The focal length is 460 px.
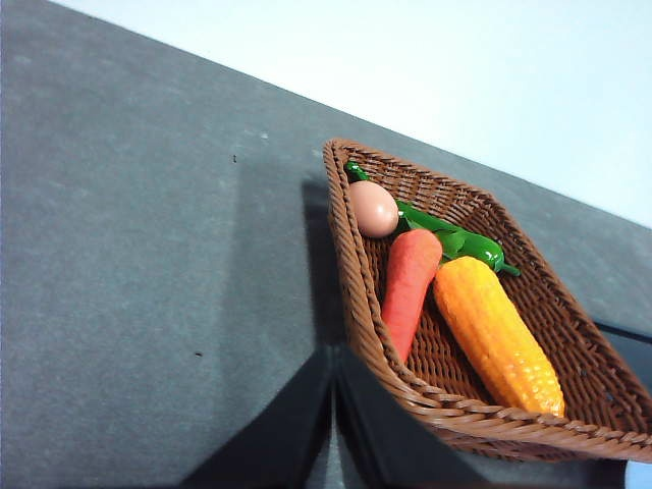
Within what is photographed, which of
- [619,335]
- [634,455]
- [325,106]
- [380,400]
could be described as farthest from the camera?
[325,106]

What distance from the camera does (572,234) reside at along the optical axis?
70.9cm

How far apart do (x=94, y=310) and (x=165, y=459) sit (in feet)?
0.316

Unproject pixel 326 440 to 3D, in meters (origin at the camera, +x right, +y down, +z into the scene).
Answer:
(-0.002, 0.047, 0.112)

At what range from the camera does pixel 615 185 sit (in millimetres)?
886

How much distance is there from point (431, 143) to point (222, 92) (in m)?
0.369

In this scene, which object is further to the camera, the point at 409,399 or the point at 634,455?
the point at 634,455

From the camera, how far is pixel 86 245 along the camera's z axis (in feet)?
0.965

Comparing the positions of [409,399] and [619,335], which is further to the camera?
[619,335]

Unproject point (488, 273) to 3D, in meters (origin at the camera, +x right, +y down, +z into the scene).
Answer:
(0.115, 0.021, 0.343)

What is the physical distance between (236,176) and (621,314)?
465 mm

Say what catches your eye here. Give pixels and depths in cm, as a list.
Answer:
- corn (499,336): 29.9 cm
- brown wicker basket (351,276): 26.6 cm

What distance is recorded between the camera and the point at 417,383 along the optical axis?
0.212 meters

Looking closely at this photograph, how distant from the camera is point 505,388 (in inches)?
11.20

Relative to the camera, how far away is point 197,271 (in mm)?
315

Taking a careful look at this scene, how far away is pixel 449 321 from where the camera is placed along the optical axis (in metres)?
0.333

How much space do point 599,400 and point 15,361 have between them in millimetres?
333

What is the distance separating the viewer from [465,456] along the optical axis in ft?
0.927
